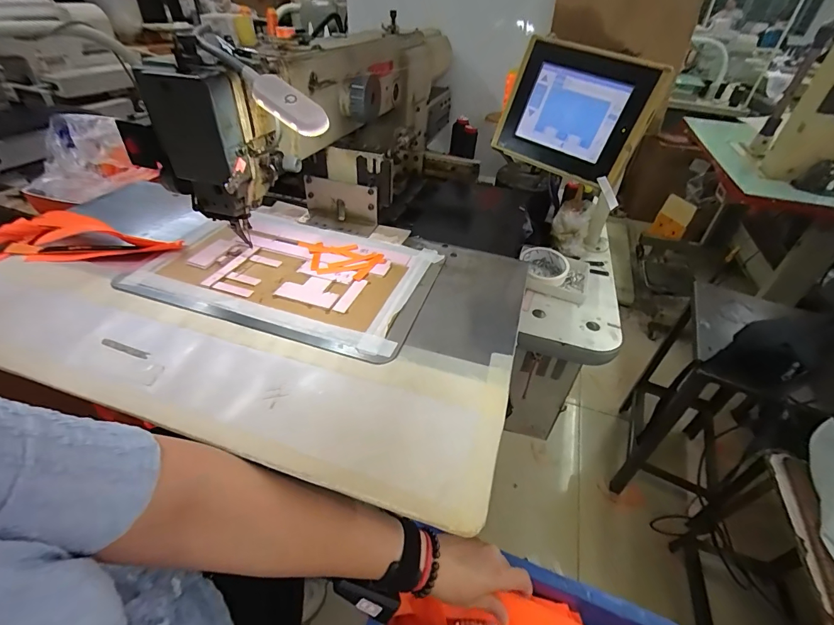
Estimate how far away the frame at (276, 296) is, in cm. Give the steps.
Edge pixels: (119, 276), (397, 352)
Real size: about 39.9 cm
Size in pixels = sqrt((397 - 119)^2 + (352 - 276)^2) = 288 px
Focal length: about 380 px
Distance = focal length * real size / size in pixels = 380 * 39.9 / 288 = 52.6 cm
